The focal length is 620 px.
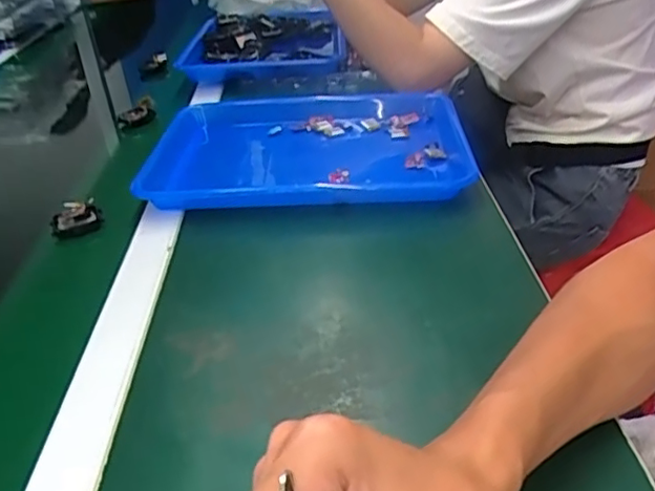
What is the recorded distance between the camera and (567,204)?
3.043 ft

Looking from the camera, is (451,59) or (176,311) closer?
(176,311)

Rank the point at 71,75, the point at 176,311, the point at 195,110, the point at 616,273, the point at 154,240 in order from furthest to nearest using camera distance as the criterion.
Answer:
the point at 71,75, the point at 195,110, the point at 154,240, the point at 176,311, the point at 616,273

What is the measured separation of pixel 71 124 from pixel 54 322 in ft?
4.101

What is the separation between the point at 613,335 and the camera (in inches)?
13.67

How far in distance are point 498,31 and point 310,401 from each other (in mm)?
570

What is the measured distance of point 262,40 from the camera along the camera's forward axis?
101.4 centimetres

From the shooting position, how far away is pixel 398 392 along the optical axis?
389 millimetres

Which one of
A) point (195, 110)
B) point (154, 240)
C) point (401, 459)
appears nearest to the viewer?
point (401, 459)

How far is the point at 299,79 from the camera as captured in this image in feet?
2.876

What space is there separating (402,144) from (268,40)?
41.1 cm

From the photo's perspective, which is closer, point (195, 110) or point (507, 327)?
point (507, 327)

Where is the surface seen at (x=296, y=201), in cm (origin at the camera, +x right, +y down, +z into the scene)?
(-2.9, -4.1, 58.9)

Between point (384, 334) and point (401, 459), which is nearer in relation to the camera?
point (401, 459)

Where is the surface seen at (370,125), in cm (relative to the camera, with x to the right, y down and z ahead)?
(5.0, -14.2, 73.9)

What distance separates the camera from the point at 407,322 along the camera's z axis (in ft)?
1.469

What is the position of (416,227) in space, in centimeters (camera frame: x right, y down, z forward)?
(7.9, -1.6, 55.7)

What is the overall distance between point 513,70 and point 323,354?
55.2 cm

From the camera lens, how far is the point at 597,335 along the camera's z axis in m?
0.346

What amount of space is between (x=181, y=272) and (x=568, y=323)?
31.3 centimetres

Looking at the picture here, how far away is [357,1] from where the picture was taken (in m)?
0.937

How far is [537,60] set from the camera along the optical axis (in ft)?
2.726

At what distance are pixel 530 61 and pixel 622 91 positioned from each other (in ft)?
0.487
